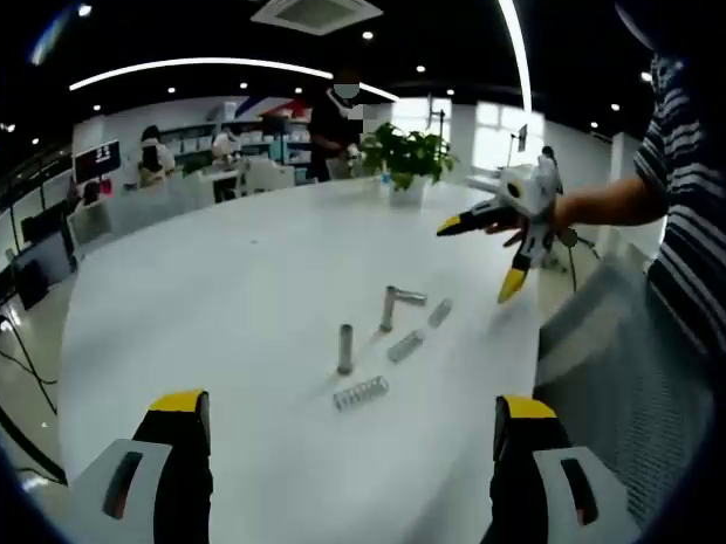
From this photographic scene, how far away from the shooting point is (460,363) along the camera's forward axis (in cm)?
25.3

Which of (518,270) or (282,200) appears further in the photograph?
(282,200)

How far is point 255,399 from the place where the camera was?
19.8cm

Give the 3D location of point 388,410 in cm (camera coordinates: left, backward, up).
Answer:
(-2.3, -20.1, -12.6)

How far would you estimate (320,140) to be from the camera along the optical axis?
1514mm

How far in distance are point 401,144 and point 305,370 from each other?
2.886ft

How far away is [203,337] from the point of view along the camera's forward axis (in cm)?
26.1

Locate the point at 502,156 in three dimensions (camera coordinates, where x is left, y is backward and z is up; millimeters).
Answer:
(-2533, -3633, 2121)

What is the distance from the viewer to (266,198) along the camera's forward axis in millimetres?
1008

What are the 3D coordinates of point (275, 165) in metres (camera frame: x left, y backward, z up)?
(1.056, -2.706, 1.309)

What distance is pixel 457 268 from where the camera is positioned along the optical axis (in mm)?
467

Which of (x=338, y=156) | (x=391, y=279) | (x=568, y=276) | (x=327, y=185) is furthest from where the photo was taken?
(x=568, y=276)

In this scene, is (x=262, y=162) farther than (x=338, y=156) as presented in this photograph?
Yes

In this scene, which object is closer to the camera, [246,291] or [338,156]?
[246,291]

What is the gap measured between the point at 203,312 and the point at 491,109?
514.1cm

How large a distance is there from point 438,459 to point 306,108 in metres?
5.739

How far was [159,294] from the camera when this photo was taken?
330 millimetres

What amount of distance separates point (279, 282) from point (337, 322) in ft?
0.456

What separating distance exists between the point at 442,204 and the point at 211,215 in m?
0.948

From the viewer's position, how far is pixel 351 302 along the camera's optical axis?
0.351 metres

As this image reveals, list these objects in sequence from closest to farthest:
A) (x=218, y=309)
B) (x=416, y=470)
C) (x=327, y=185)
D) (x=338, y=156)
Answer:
(x=416, y=470), (x=218, y=309), (x=327, y=185), (x=338, y=156)

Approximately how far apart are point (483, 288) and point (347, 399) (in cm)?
31.3

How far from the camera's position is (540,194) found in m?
0.247
